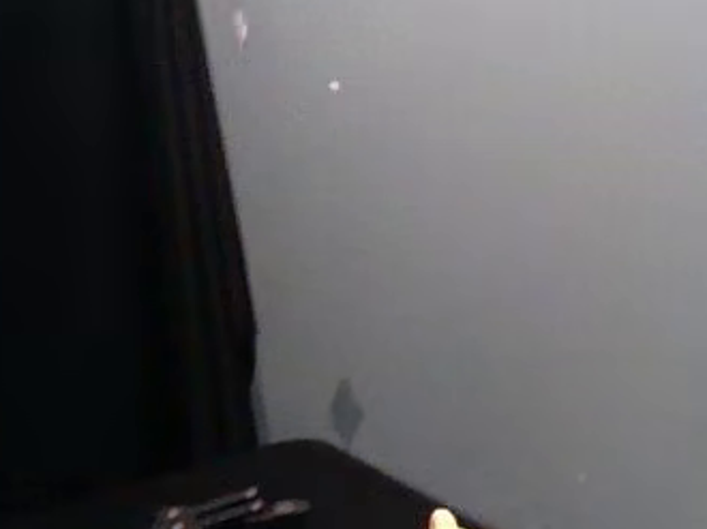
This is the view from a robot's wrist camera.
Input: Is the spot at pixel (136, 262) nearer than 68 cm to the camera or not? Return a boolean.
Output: False
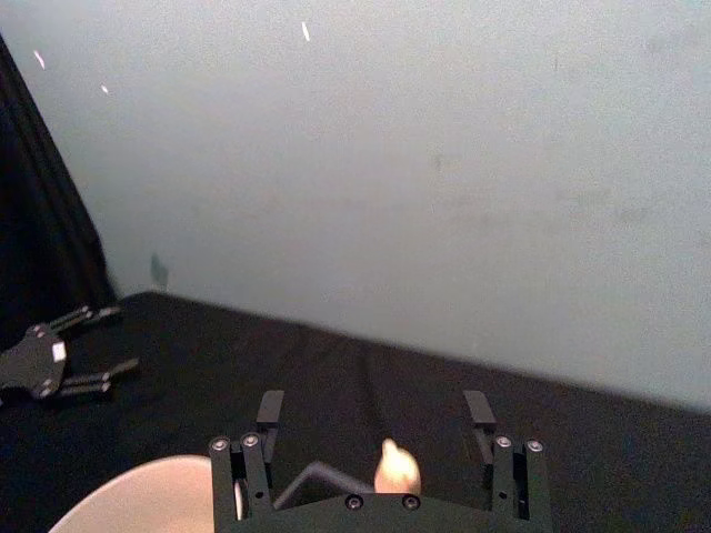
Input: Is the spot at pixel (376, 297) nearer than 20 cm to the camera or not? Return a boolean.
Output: False
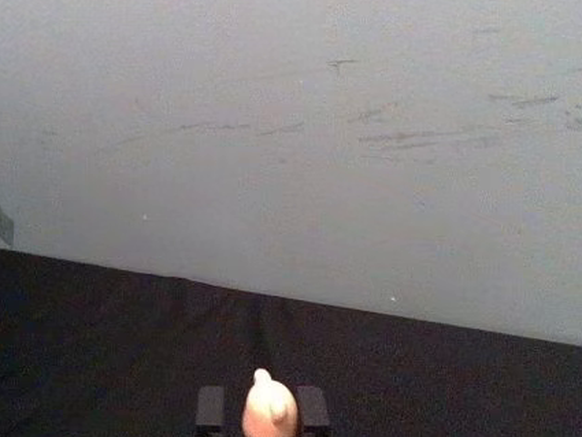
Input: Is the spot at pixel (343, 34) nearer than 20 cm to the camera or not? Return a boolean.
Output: False
